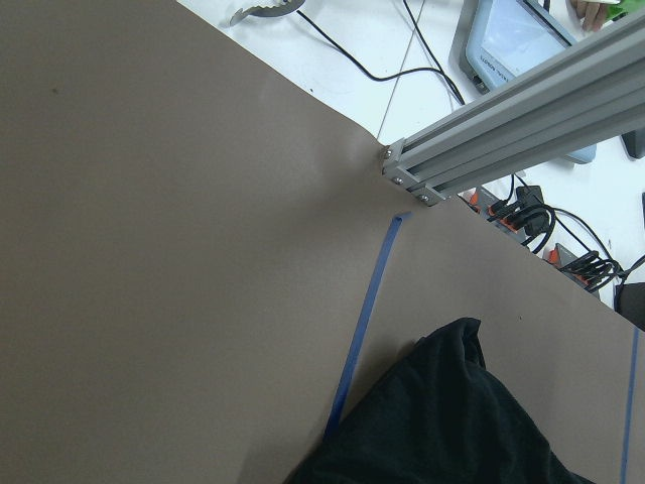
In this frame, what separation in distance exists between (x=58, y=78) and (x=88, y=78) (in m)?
0.018

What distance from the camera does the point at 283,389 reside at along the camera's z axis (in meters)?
0.347

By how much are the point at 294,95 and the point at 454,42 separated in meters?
0.400

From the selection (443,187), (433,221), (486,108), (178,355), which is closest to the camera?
(178,355)

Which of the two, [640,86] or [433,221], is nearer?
[640,86]

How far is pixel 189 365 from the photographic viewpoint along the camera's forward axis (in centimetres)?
31.6

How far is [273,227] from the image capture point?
36.7 centimetres

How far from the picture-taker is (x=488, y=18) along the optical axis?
2.279 feet

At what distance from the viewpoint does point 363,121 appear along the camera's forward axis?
575 mm

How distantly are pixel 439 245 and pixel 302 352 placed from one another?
0.585 ft

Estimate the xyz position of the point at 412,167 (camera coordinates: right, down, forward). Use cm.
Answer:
(7.9, -6.8, 41.3)

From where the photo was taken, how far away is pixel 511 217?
621 mm

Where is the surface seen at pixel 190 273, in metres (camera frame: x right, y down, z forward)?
(-0.092, 0.020, 0.328)

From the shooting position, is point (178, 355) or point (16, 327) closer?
point (16, 327)

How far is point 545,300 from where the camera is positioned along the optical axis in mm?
521

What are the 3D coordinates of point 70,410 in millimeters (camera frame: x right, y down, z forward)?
(-150, 99, 277)

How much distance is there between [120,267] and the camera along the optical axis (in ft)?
1.003

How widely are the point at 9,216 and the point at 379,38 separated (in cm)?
49.4

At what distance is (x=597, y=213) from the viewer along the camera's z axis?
80.6 cm

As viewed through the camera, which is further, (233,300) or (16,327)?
(233,300)

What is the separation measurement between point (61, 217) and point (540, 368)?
468mm

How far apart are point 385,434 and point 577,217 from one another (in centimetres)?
59.8

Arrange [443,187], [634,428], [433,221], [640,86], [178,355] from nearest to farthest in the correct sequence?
[640,86]
[178,355]
[443,187]
[433,221]
[634,428]
